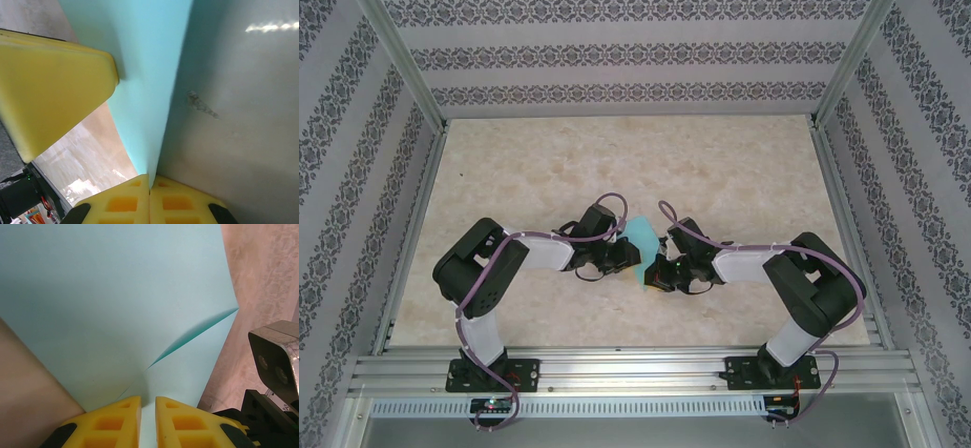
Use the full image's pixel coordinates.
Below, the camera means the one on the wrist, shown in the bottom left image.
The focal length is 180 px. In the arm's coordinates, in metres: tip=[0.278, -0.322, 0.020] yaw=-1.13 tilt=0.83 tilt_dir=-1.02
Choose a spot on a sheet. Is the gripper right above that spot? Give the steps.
Sheet: at (117, 308)
Spot straight below the gripper: (142, 401)
Error right in the image ≈ -0.011 m
Error up in the image ≈ 0.051 m
Image right, in the arm's axes = (cos(yaw), sin(yaw)) = (cos(-1.13), sin(-1.13)) = (0.427, -0.904)
Image up, in the arm's axes = (-sin(yaw), cos(yaw)) = (0.904, 0.427)
Move = error right × image right + error up × image up = -0.011 × (0.427, -0.904) + 0.051 × (0.904, 0.427) = (0.041, 0.032) m
Target = tip + move = (0.278, -0.322) + (0.041, 0.032) = (0.319, -0.290) m
Distance to move = √(0.041² + 0.032²) = 0.052 m
Lined up (within 0.02 m)? 0.052 ≥ 0.02, so no
